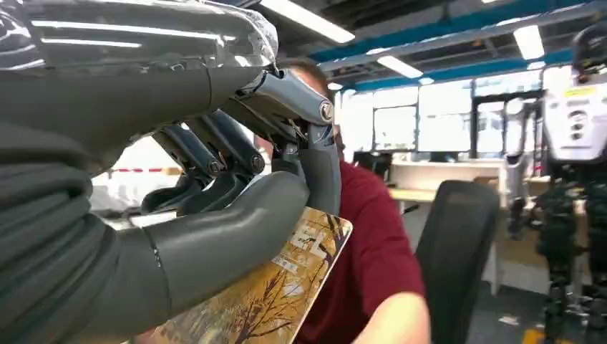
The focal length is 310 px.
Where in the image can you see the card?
[265, 294]

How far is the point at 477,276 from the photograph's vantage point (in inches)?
20.56
